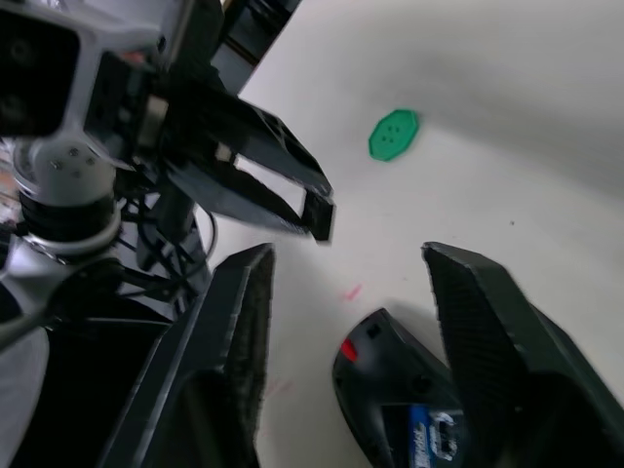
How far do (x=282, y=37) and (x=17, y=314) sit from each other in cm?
49.4

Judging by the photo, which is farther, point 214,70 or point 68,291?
point 68,291

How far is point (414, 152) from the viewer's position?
273 millimetres

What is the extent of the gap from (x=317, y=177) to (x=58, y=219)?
22.7 cm

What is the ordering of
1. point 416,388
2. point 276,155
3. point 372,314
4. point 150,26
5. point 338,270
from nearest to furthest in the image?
point 276,155 < point 150,26 < point 416,388 < point 372,314 < point 338,270

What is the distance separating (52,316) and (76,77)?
0.25 metres

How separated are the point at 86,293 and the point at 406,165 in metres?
0.28

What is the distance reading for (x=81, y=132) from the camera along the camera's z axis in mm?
146

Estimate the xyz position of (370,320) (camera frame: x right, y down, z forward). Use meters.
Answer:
(0.035, 0.053, 0.225)

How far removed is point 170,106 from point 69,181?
14.1 centimetres

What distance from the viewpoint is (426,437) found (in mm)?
172

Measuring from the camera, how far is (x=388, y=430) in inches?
7.17

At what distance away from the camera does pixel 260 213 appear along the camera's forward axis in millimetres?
123

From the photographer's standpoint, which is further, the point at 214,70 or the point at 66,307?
the point at 66,307

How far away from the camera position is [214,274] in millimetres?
74

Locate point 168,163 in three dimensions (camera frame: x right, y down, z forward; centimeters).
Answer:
(-5.5, -2.6, 14.5)

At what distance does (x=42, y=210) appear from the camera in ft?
0.82

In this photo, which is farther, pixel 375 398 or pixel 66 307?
pixel 66 307

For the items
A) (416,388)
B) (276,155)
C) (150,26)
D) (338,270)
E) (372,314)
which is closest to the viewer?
(276,155)

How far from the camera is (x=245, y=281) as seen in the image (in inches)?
2.71

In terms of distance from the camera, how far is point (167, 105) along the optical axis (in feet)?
0.46

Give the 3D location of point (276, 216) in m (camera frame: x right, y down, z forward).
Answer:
(-0.011, -0.004, 0.121)

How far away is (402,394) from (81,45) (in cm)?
19.7
